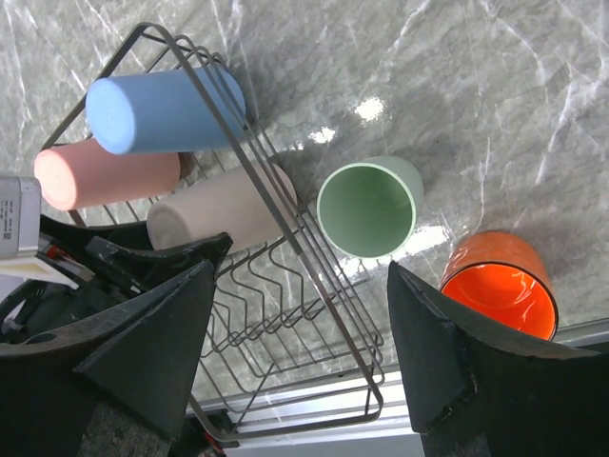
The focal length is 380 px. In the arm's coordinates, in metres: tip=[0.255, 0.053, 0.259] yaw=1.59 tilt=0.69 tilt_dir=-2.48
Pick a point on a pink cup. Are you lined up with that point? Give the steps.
Pink cup: pixel (79, 175)
Going straight down, the gripper lands at: (412, 176)
Error right in the image ≈ -0.290 m
Error up in the image ≈ -0.005 m
Image right, in the arm's axes = (cos(yaw), sin(yaw)) = (cos(1.59), sin(1.59)) = (-0.019, 1.000)
Image up, in the arm's axes = (-sin(yaw), cos(yaw)) = (-1.000, -0.019)
Move = error right * image right + error up * image up = -0.290 * (-0.019, 1.000) + (-0.005) * (-1.000, -0.019) = (0.011, -0.290) m
Target = tip + move = (0.255, 0.053) + (0.011, -0.290) = (0.266, -0.237) m
Length of the move = sqrt(0.011^2 + (-0.290)^2) = 0.290 m
Lined up (within 0.02 m)? 0.290 >= 0.02, so no
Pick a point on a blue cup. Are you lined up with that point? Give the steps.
Blue cup: pixel (155, 111)
Going straight down, the gripper lands at: (412, 176)
Error right in the image ≈ -0.191 m
Error up in the image ≈ 0.054 m
Image right, in the arm's axes = (cos(yaw), sin(yaw)) = (cos(1.59), sin(1.59)) = (-0.019, 1.000)
Image up, in the arm's axes = (-sin(yaw), cos(yaw)) = (-1.000, -0.019)
Move = error right * image right + error up * image up = -0.191 * (-0.019, 1.000) + 0.054 * (-1.000, -0.019) = (-0.050, -0.192) m
Target = tip + move = (0.255, 0.053) + (-0.050, -0.192) = (0.205, -0.139) m
Length of the move = sqrt((-0.050)^2 + (-0.192)^2) = 0.198 m
Lined up (within 0.02 m)? 0.198 >= 0.02, so no
